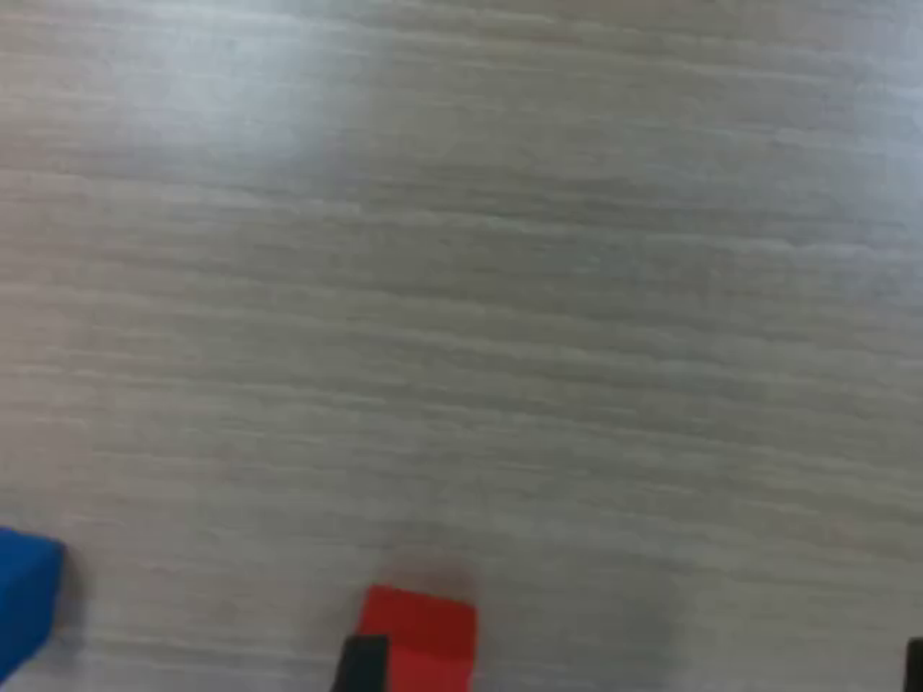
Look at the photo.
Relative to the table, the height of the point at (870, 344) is 0 in.
